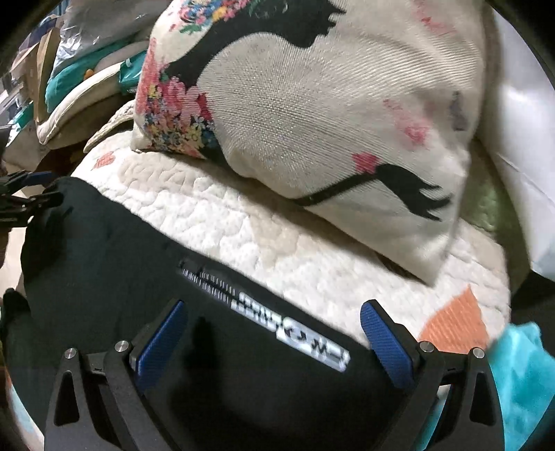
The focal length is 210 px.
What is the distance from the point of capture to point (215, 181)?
7.32 inches

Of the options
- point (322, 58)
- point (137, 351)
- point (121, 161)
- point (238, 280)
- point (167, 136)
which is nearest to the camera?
point (137, 351)

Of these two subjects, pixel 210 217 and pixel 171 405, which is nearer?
pixel 171 405

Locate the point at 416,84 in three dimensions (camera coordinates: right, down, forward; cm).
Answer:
(8.2, -9.0, 7.8)

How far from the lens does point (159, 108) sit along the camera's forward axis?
0.15m

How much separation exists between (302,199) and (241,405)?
0.14 m

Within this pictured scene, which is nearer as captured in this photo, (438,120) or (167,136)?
(438,120)

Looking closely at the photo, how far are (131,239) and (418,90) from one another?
0.776 ft

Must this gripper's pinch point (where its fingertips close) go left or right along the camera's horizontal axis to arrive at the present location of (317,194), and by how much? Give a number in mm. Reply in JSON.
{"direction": "right", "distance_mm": 26}

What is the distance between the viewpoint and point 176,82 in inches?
4.83

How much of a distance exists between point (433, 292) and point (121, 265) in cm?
26.0

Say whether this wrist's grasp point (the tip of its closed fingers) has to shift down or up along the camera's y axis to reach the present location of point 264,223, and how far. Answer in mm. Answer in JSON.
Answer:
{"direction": "up", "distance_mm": 49}

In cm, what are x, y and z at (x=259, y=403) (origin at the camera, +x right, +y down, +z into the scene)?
(-0.8, 9.0, 9.2)

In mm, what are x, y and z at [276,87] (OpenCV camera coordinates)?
(1, -88, 101)

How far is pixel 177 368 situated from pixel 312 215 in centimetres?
15.0

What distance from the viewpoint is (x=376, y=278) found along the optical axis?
0.15m

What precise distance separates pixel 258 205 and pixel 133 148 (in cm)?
20.6

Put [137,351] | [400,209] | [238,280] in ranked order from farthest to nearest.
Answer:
1. [238,280]
2. [400,209]
3. [137,351]

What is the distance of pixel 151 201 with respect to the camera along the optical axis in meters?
0.18

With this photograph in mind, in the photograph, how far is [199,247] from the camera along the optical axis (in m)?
0.16

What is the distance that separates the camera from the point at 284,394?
9.5 centimetres

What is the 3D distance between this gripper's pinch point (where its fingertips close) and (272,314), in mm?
12

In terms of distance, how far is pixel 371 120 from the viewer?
0.09 m

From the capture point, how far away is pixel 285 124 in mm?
111

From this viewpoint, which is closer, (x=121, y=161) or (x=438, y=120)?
(x=438, y=120)

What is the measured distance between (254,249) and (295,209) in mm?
48

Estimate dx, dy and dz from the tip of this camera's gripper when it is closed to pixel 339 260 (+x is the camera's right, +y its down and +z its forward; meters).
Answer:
(0.049, -0.020, 0.028)
